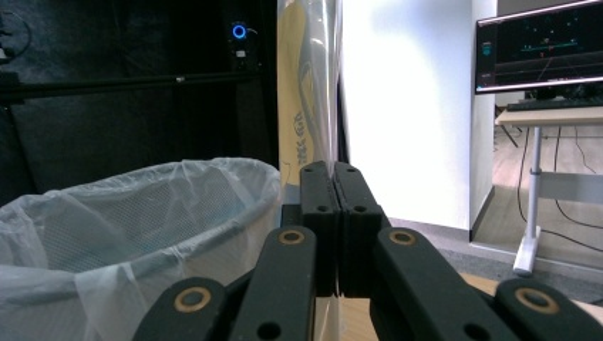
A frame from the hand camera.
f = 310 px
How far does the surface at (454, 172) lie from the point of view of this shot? The surface at (454, 172) is at a depth of 1.644 m.
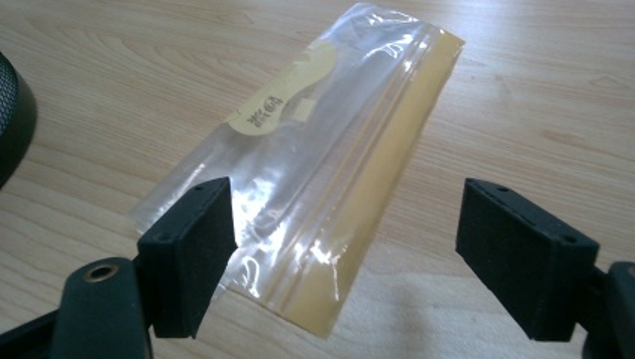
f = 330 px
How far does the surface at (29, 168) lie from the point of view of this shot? The surface at (29, 168) is at a depth of 0.173 m.
